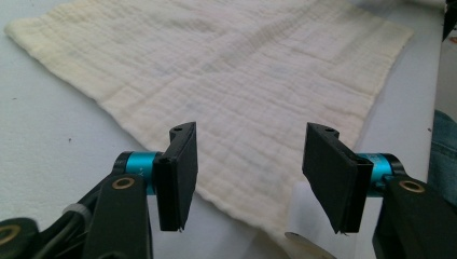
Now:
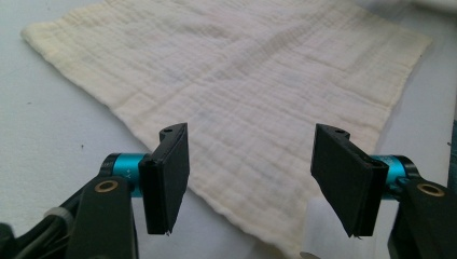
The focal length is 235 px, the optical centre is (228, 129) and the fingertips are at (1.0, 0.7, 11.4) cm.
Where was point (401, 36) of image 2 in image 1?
[385, 28]
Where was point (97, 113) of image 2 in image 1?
[84, 107]
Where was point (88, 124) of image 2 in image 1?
[76, 118]
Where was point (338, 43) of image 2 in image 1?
[324, 36]
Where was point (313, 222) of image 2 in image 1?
[297, 204]
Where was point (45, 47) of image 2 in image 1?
[30, 43]
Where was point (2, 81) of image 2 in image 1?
out of view
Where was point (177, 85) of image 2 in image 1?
[164, 79]
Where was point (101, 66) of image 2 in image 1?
[88, 61]
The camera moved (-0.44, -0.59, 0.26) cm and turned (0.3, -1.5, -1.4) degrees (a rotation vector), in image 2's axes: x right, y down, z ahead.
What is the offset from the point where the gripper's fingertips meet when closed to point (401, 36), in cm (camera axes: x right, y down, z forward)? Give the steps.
Match in image 1: (385, 28)
Lens distortion: small
Without the rotation = (385, 28) rotated by (-0.3, 1.5, 1.4) degrees = (396, 32)
Shift in x = 396 - 401 = -5 px, too small to triangulate
Estimated depth ≈ 26.2 cm
Right of the camera ≈ 19.5 cm
Down from the camera ≈ -10.5 cm
From the fingertips = (right, down, depth) - fingertips = (19.5, -10.5, 26.2) - (1.0, 0.7, 11.4) = (18.5, -11.2, 14.8) cm
Between the fingers? no
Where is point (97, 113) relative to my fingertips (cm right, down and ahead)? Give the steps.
Match in image 1: (84, 107)
Lens distortion: small
Without the rotation = (84, 107) rotated by (-0.3, 1.5, 1.4) degrees = (93, 105)
Shift in y = 105 - 113 = -8 px, too small to triangulate
Estimated depth ≈ 16.2 cm
Right of the camera = (x - centre x) × depth / focal length = (97 - 228) × 16.2 / 235 = -9.0 cm
Down from the camera = (y - centre y) × depth / focal length = (113 - 129) × 16.2 / 235 = -1.1 cm
From the fingertips = (right, down, depth) - fingertips = (-9.0, -1.1, 16.2) - (1.0, 0.7, 11.4) = (-10.0, -1.8, 4.8) cm
Between the fingers? no
